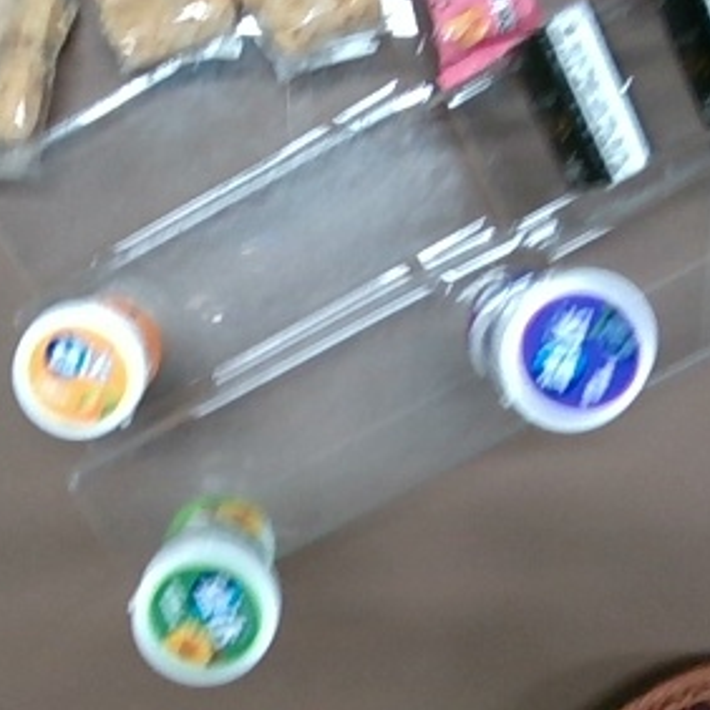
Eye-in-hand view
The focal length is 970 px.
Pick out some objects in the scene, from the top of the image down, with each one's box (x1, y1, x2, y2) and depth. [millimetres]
black snack package: [519, 3, 650, 189]; 411 mm
blue labeled white bottle: [468, 267, 657, 433]; 346 mm
orange labeled white bottle: [13, 295, 161, 441]; 409 mm

